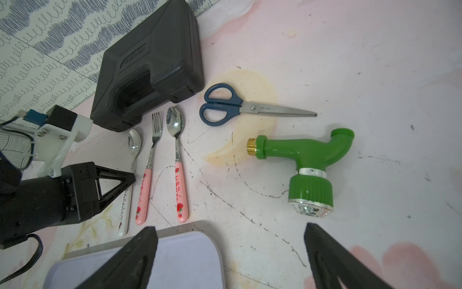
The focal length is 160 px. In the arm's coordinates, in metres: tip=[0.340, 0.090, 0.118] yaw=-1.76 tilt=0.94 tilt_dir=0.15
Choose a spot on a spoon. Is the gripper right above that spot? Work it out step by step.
Spoon: pixel (175, 124)
Where the gripper would land: (268, 226)
Offset right in the picture ≈ -0.141 m
Offset up in the picture ≈ 0.143 m
Picture right, in the arm's axes = (cos(yaw), sin(yaw)) = (cos(-1.76), sin(-1.76)) = (-0.188, -0.982)
Picture up, in the arm's axes = (-sin(yaw), cos(yaw)) = (0.982, -0.188)
Move = offset right × picture right + offset up × picture up = -0.141 × (-0.188, -0.982) + 0.143 × (0.982, -0.188) = (0.167, 0.112) m
Target = tip + move = (0.340, 0.090) + (0.167, 0.112) = (0.507, 0.202) m
Distance to move = √(0.167² + 0.112²) = 0.201 m
Lined up (within 0.02 m)? 0.201 ≥ 0.02, so no
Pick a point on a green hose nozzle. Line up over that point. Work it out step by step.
Green hose nozzle: pixel (313, 154)
Where the gripper would land: (268, 226)
Offset right in the picture ≈ 0.056 m
Offset up in the picture ≈ 0.062 m
Picture right, in the arm's axes = (cos(yaw), sin(yaw)) = (cos(-1.76), sin(-1.76)) = (-0.188, -0.982)
Picture up, in the arm's axes = (-sin(yaw), cos(yaw)) = (0.982, -0.188)
Move = offset right × picture right + offset up × picture up = 0.056 × (-0.188, -0.982) + 0.062 × (0.982, -0.188) = (0.050, -0.067) m
Target = tip + move = (0.340, 0.090) + (0.050, -0.067) = (0.390, 0.023) m
Distance to move = √(0.050² + (-0.067)²) = 0.084 m
Lined up before the move (within 0.02 m)? 0.084 ≥ 0.02, so no
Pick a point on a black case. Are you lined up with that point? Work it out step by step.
Black case: pixel (151, 71)
Where the gripper would land: (268, 226)
Offset right in the picture ≈ -0.154 m
Offset up in the picture ≈ 0.210 m
Picture right, in the arm's axes = (cos(yaw), sin(yaw)) = (cos(-1.76), sin(-1.76)) = (-0.188, -0.982)
Picture up, in the arm's axes = (-sin(yaw), cos(yaw)) = (0.982, -0.188)
Move = offset right × picture right + offset up × picture up = -0.154 × (-0.188, -0.982) + 0.210 × (0.982, -0.188) = (0.235, 0.112) m
Target = tip + move = (0.340, 0.090) + (0.235, 0.112) = (0.575, 0.202) m
Distance to move = √(0.235² + 0.112²) = 0.260 m
Lined up (within 0.02 m)? 0.260 ≥ 0.02, so no
